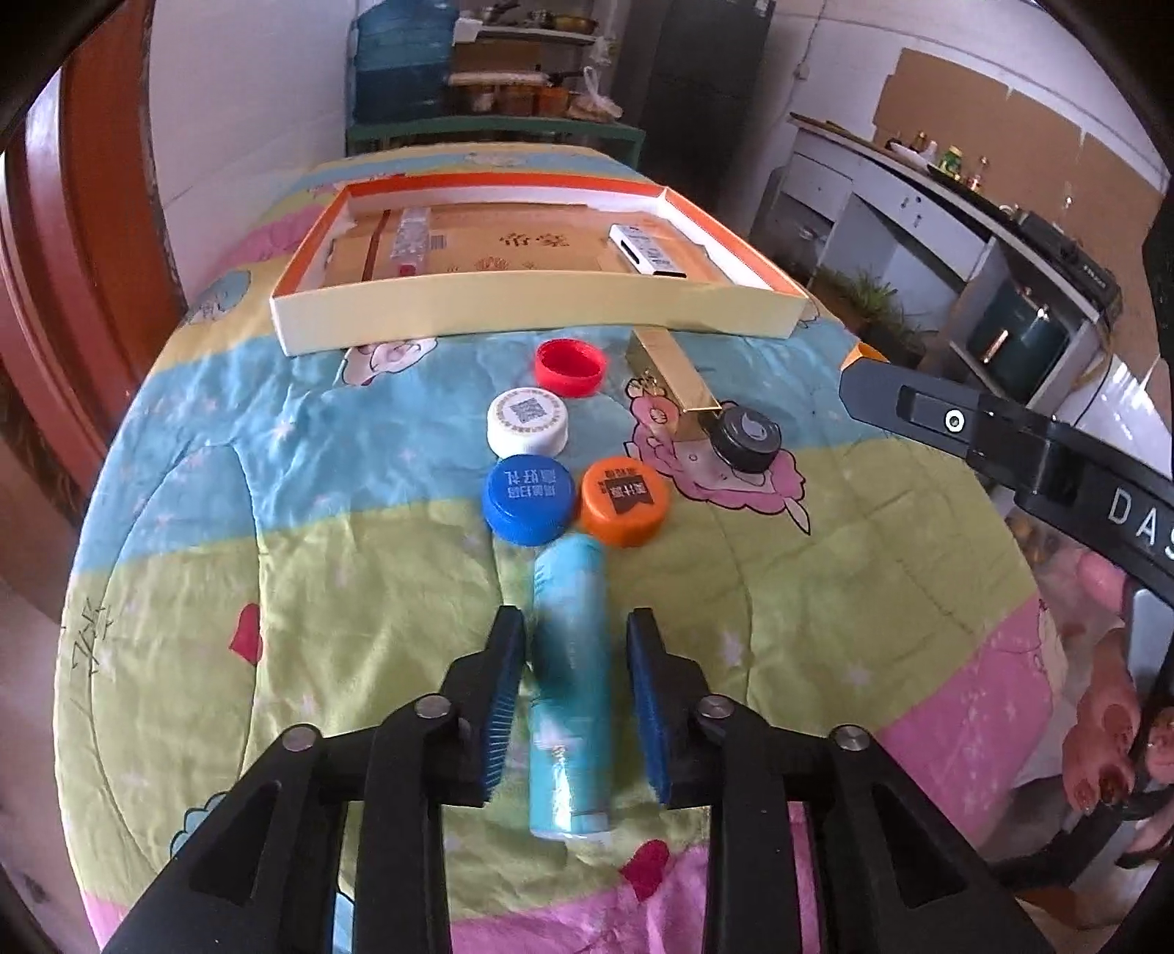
- If a cover slid in from the right edge of the image, would the teal tube be hidden before or after the black cap located at column 748, row 438?
A) after
B) before
- A
- Seen from the camera, is the motion left or right when the hand shifts sideways from where the teal tube is to where the black cap located at column 748, row 438 is?
A) left
B) right
- B
